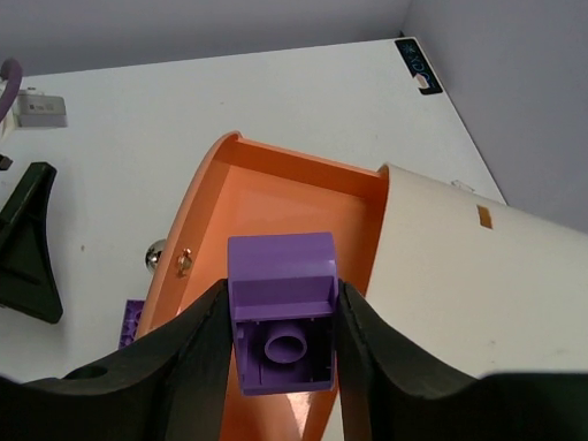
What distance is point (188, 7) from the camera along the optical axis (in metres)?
0.60

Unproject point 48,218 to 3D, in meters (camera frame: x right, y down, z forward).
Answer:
(-0.259, -0.002, 0.480)

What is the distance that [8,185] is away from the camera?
49.3cm

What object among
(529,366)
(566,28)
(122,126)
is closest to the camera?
(529,366)

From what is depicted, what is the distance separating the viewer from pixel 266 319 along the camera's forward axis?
13.3cm

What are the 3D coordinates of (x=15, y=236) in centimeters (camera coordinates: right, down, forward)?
(-19.4, 1.1, 31.6)

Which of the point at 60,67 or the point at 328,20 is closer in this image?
the point at 60,67

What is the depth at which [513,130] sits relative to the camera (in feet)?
1.75

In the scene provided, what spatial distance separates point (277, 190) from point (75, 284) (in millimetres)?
261

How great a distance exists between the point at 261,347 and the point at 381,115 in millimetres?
510

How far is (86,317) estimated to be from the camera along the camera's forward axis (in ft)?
1.42

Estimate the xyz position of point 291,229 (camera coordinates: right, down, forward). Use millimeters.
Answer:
(-1, 6, 300)

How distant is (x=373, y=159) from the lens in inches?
22.32

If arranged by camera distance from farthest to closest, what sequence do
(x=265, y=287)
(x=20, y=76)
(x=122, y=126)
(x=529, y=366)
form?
(x=122, y=126), (x=20, y=76), (x=529, y=366), (x=265, y=287)

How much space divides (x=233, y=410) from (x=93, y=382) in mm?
174

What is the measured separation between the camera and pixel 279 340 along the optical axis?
5.70 inches

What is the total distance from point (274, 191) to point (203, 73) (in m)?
0.36

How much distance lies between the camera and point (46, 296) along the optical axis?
0.34 meters

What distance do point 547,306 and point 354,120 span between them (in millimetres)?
422

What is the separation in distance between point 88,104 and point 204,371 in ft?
1.80

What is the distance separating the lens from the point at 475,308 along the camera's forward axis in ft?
0.68

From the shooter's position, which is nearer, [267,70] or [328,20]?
[267,70]

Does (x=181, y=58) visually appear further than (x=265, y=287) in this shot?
Yes
